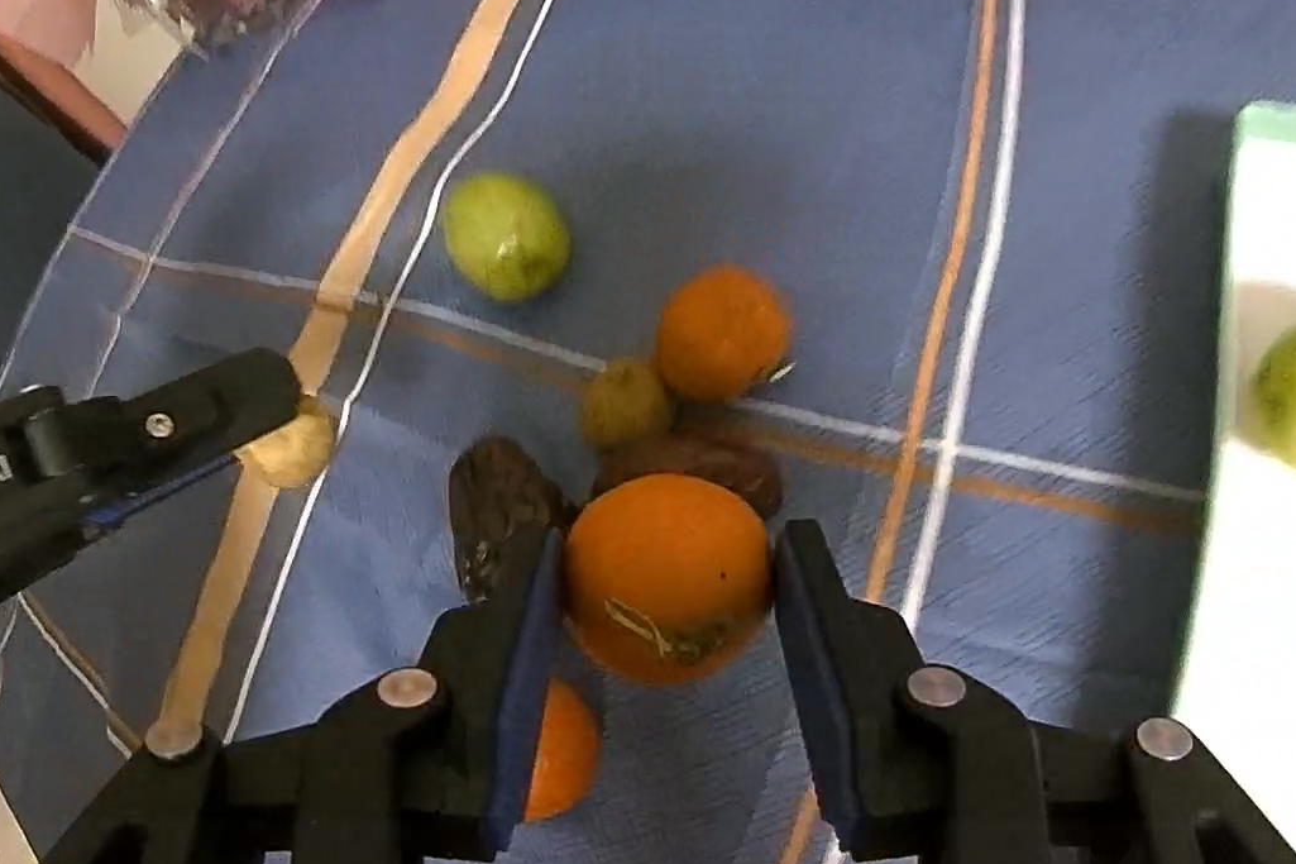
Width-wise, the green apple at x=506, y=230 comes in at 3.7 centimeters.
The distance between the lens and the dark wrinkled fruit at x=498, y=492 is 19.7 centimeters.
Of the orange at x=666, y=561 and the green apple at x=506, y=230, the lower depth value goes to the orange.
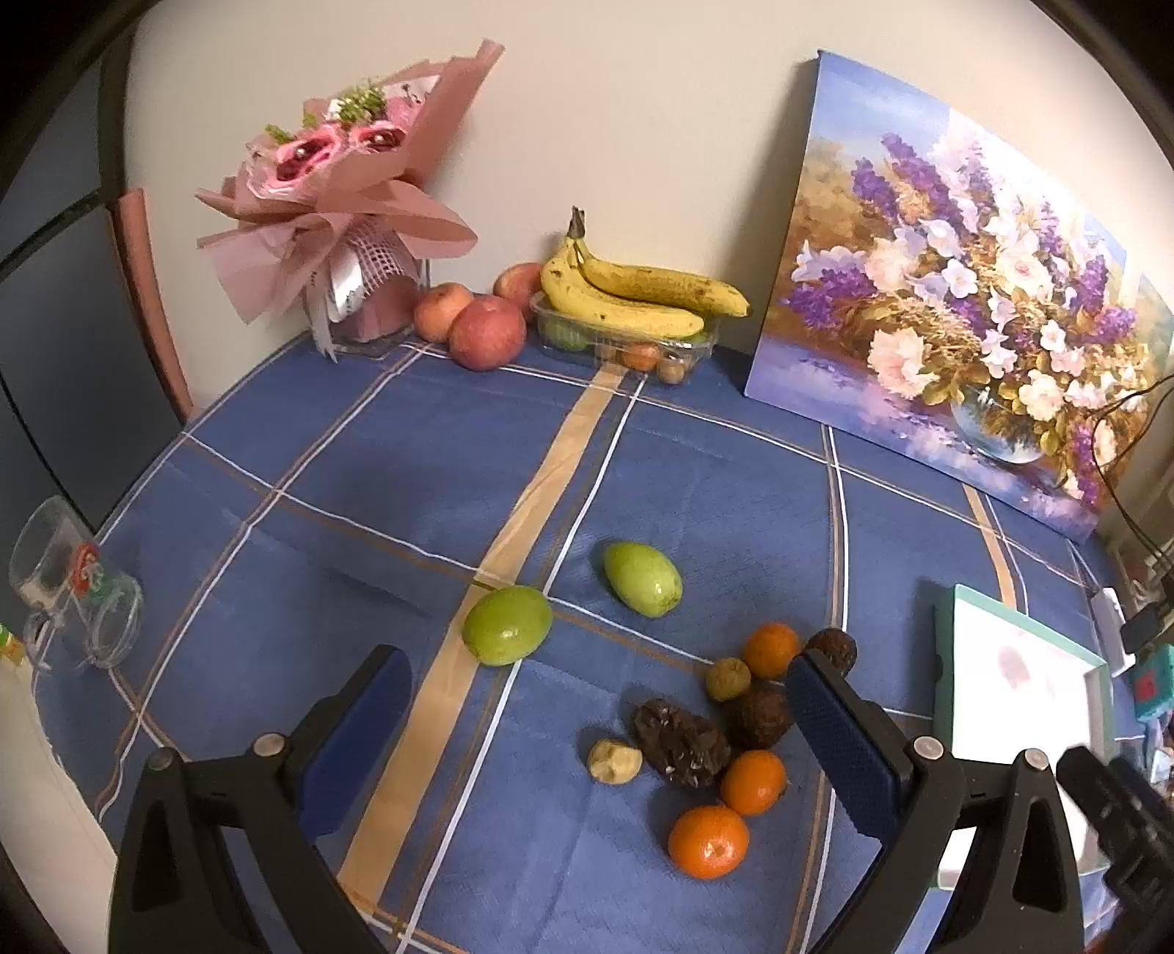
Width-wise, the green fruit at x=507, y=624 comes in at 5.0 centimeters.
The distance between the lens and the green fruit at x=507, y=624 is 22.5 centimeters.
Of the floral painting at x=955, y=312 and the pink bouquet at x=336, y=216, the lower depth value goes to the pink bouquet.
